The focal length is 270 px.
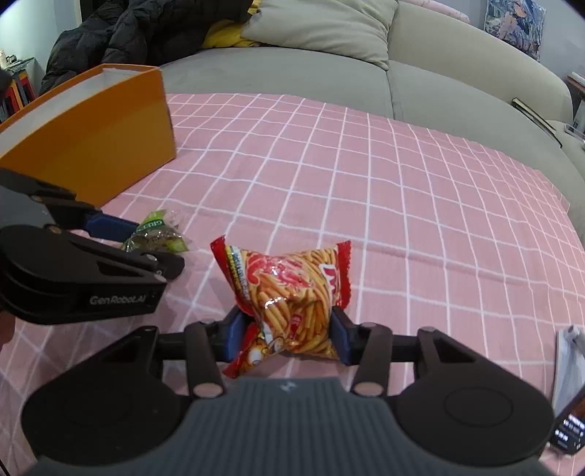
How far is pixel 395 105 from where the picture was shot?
47.9 centimetres

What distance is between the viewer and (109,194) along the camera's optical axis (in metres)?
0.245

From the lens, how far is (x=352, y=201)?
10.20 inches

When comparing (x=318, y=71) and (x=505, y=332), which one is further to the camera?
(x=318, y=71)

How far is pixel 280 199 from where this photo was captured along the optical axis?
10.08 inches

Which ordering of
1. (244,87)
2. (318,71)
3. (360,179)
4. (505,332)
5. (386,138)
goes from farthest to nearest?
(318,71) → (244,87) → (386,138) → (360,179) → (505,332)

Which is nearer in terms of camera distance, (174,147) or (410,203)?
(410,203)

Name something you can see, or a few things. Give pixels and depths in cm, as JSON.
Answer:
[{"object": "red snack-stick bag", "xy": [293, 296], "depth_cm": 12.1}, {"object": "sofa", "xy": [293, 73], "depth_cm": 51.8}]

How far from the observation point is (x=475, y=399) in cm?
4.5

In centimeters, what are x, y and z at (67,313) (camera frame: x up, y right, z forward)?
(-2.5, -8.3, 7.6)

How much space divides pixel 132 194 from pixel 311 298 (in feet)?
0.771

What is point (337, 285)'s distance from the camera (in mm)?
144

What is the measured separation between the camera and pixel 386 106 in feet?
1.552

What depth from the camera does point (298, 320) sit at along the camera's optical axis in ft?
0.409

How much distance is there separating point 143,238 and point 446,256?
248mm

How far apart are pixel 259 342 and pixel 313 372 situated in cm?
6.1

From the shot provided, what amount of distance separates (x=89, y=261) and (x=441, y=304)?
231 mm

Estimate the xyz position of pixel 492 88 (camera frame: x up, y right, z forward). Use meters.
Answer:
(0.626, 0.803, 0.720)
